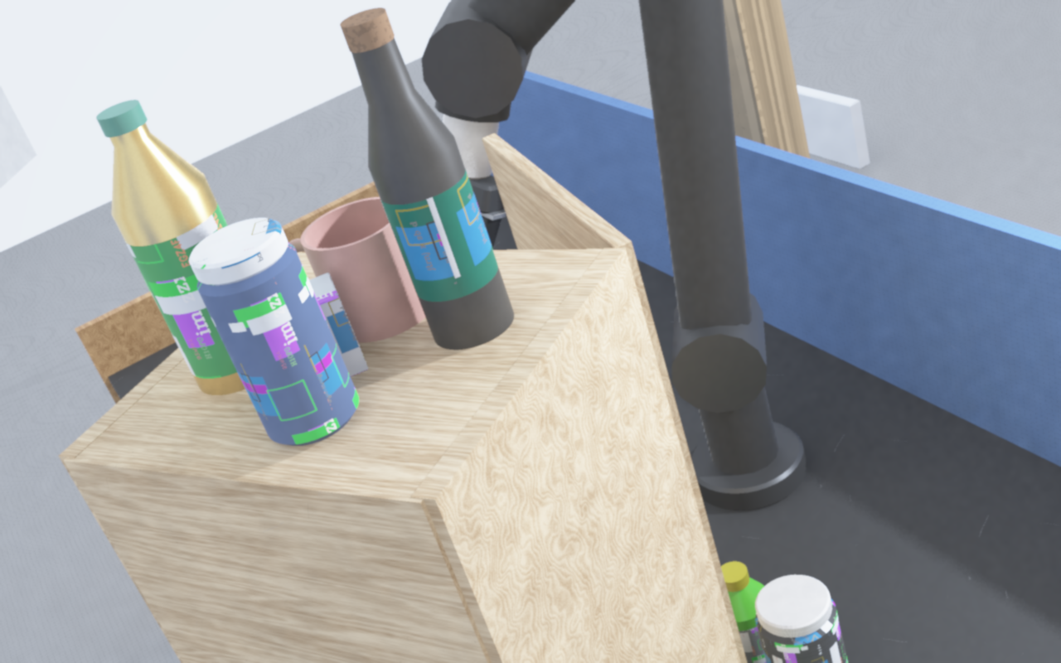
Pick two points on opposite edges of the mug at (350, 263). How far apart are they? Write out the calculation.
Actual size ~ 10.8 cm
Endpoints: (330, 210), (380, 340)
Size in the image = sqrt((380 - 330)**2 + (340 - 210)**2) = 139 px
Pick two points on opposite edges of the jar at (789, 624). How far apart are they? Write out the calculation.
Actual size ~ 7.4 cm
Endpoints: (758, 631), (836, 615)
Size in the image = sqrt((836 - 758)**2 + (631 - 615)**2) = 80 px
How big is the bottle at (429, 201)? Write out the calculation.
Actual size ~ 23.5 cm
Endpoints: (358, 12), (483, 343)
Size in the image = sqrt((483 - 358)**2 + (343 - 12)**2) = 354 px
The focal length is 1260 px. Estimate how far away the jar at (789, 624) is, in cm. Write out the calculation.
Depth = focal length * actual size / size in the image = 1260 * 7.4 / 80 = 116.5 cm
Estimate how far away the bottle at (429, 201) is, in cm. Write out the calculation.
Depth = focal length * actual size / size in the image = 1260 * 23.5 / 354 = 83.6 cm
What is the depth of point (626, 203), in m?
2.092
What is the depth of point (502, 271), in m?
0.951
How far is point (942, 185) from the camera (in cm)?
342.5
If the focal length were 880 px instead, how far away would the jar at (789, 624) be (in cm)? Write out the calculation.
Depth = focal length * actual size / size in the image = 880 * 7.4 / 80 = 81.4 cm
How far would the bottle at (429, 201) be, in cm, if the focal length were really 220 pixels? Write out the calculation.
Depth = focal length * actual size / size in the image = 220 * 23.5 / 354 = 14.6 cm
